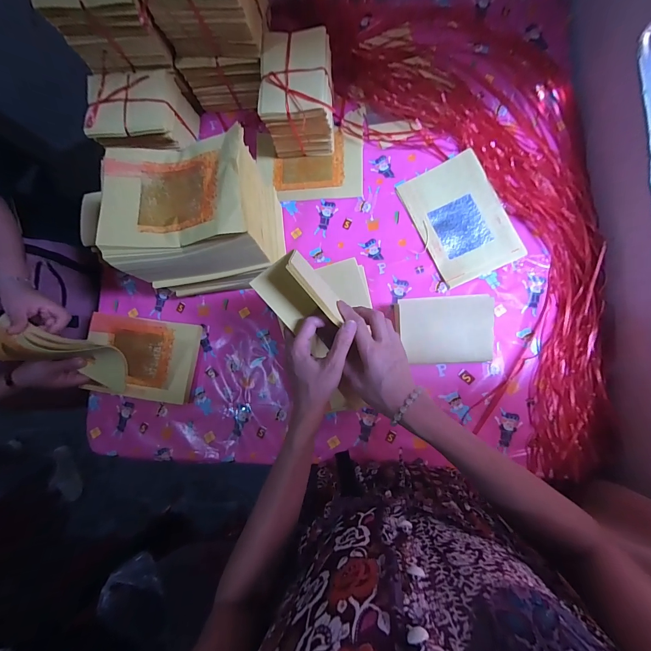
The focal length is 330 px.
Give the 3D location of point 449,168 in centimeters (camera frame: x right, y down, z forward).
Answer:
(24.9, -31.6, 66.0)

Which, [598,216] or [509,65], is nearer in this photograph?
[598,216]

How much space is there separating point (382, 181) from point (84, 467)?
1.701 meters

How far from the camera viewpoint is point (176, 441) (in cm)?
66.2

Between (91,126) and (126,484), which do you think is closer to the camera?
(91,126)

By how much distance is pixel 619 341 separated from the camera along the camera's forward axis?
54.7cm

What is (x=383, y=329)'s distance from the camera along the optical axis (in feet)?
1.368

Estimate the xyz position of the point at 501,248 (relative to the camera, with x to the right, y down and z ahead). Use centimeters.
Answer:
(34.1, -14.9, 63.3)

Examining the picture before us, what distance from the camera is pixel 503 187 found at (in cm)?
63.3

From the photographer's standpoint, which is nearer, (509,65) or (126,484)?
(509,65)

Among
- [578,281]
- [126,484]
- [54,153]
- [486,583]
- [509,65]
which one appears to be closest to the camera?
[486,583]

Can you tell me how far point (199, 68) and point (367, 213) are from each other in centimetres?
42.8

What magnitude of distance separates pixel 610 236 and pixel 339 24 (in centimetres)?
68.0

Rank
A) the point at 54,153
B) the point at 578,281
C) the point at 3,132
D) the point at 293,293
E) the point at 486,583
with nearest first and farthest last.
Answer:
the point at 486,583 < the point at 293,293 < the point at 578,281 < the point at 3,132 < the point at 54,153

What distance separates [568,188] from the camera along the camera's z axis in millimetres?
598

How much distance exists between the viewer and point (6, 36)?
1.319 meters

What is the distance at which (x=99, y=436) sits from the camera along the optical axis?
26.57 inches

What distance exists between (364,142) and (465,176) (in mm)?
218

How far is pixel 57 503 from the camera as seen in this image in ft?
4.549

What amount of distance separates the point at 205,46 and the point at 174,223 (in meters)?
0.366

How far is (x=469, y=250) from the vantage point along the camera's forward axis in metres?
0.638

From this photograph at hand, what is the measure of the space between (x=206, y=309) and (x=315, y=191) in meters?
0.339

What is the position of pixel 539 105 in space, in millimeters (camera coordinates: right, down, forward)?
(426, -439, 653)
